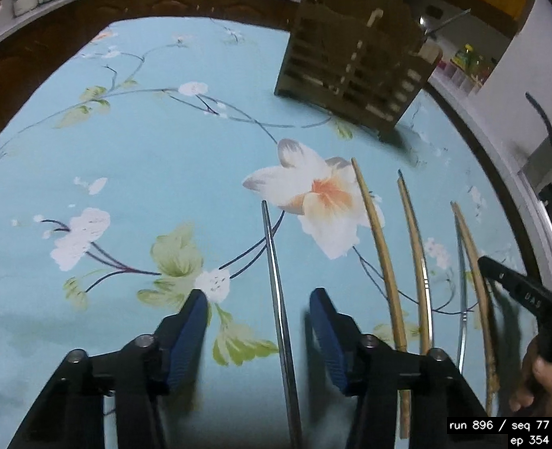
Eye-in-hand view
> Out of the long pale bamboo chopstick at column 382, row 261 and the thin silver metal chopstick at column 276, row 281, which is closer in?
The thin silver metal chopstick
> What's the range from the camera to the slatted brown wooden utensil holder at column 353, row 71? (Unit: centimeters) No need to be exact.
Around 21 cm
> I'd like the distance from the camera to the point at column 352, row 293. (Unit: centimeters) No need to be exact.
Around 15 cm
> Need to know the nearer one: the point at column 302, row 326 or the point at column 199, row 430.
The point at column 199, row 430
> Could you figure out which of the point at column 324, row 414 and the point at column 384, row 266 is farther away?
The point at column 384, row 266
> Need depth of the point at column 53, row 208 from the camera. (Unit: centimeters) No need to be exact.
Around 11 cm
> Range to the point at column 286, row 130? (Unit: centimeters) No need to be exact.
Around 21 cm
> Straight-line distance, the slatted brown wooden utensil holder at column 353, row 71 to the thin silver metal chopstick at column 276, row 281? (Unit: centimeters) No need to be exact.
Around 21 cm
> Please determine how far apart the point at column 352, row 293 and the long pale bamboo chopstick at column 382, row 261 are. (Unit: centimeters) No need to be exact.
Around 4 cm
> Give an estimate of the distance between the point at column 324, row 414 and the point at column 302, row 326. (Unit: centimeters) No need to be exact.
Around 6 cm
